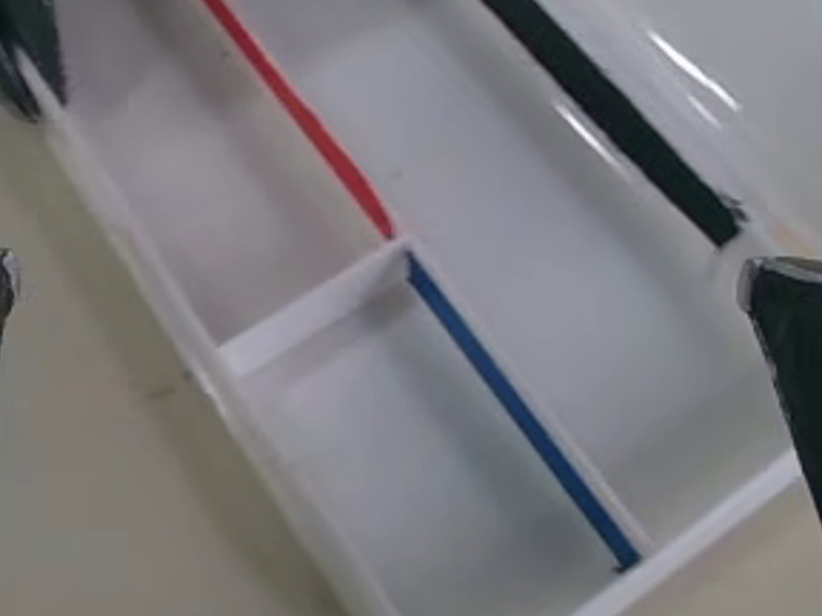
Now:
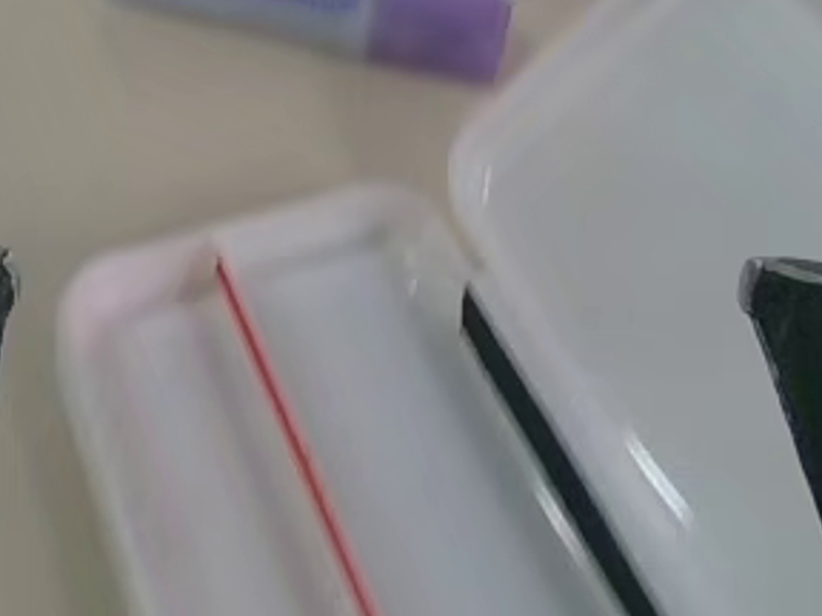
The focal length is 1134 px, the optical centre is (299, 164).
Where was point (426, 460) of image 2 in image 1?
out of view
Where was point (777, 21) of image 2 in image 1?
out of view
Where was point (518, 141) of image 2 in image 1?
out of view
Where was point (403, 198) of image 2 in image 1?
out of view
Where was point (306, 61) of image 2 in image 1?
out of view
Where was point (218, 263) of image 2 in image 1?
out of view
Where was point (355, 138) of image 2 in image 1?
out of view
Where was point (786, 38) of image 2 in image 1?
out of view
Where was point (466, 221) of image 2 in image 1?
out of view
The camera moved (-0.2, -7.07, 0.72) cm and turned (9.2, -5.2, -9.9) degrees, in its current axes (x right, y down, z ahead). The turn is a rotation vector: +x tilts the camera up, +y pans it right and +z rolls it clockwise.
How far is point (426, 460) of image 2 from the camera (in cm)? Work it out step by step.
Same point in image 1: out of view, so can't triangulate
Estimated depth: about 22.5 cm
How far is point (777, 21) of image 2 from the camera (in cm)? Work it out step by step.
Same point in image 1: out of view, so can't triangulate
Estimated depth: about 21.3 cm
